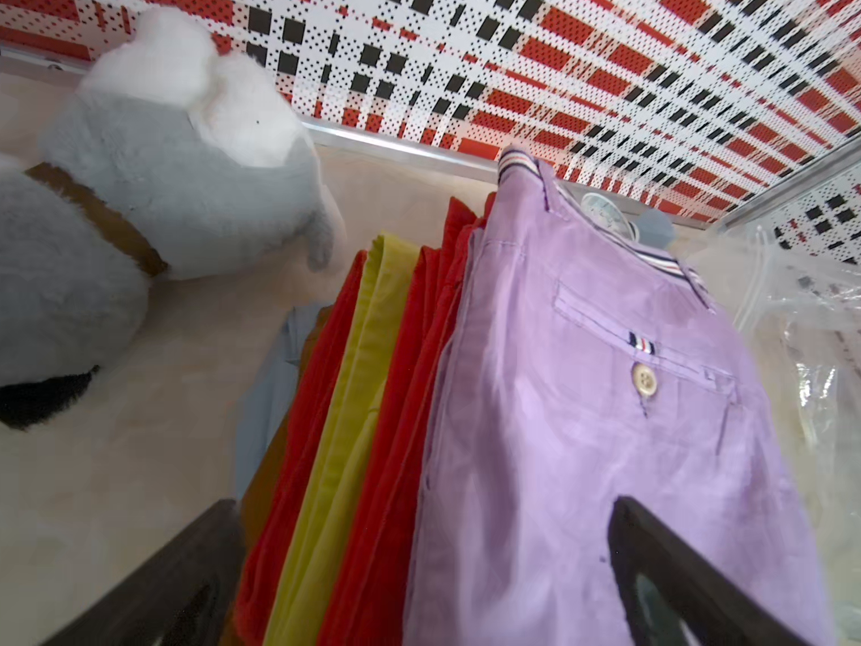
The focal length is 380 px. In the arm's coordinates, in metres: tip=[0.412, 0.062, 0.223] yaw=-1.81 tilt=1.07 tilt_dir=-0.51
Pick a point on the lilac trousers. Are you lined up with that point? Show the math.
Lilac trousers: at (551, 432)
Spot straight below the gripper: (353, 528)
Offset right in the picture ≈ 0.062 m
Offset up in the picture ≈ 0.029 m
Picture right, in the arm's axes = (cos(yaw), sin(yaw)) = (cos(-1.81), sin(-1.81)) = (-0.237, -0.972)
Picture up, in the arm's axes = (-sin(yaw), cos(yaw)) = (0.972, -0.237)
Move = offset right × picture right + offset up × picture up = 0.062 × (-0.237, -0.972) + 0.029 × (0.972, -0.237) = (0.013, -0.067) m
Goal = tip + move = (0.412, 0.062) + (0.013, -0.067) = (0.425, -0.005) m
Distance to move = √(0.013² + (-0.067)²) = 0.068 m
Lined up (within 0.02 m)? 0.068 ≥ 0.02, so no
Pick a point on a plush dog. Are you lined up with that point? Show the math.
Plush dog: at (18, 257)
Spot straight below the gripper: (353, 528)
Offset right in the picture ≈ -0.158 m
Offset up in the picture ≈ 0.107 m
Picture right, in the arm's axes = (cos(yaw), sin(yaw)) = (cos(-1.81), sin(-1.81)) = (-0.237, -0.972)
Picture up, in the arm's axes = (-sin(yaw), cos(yaw)) = (0.972, -0.237)
Move = offset right × picture right + offset up × picture up = -0.158 × (-0.237, -0.972) + 0.107 × (0.972, -0.237) = (0.141, 0.128) m
Goal = tip + move = (0.412, 0.062) + (0.141, 0.128) = (0.553, 0.190) m
Distance to move = √(0.141² + 0.128²) = 0.190 m
Lined up (within 0.02 m)? 0.190 ≥ 0.02, so no
